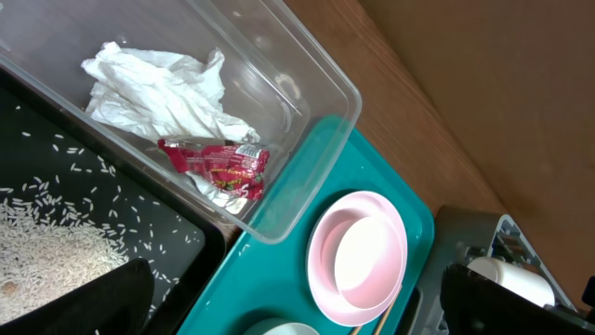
Do we move right or left to line up with the white tissue at [158, 89]?
left

wrist cam says up or down from the gripper axis for the white tissue at [158, 89]?
up

how far ahead along the gripper direction is the white tissue at [158, 89]
Measure in mm. Roughly is fine.
205 mm

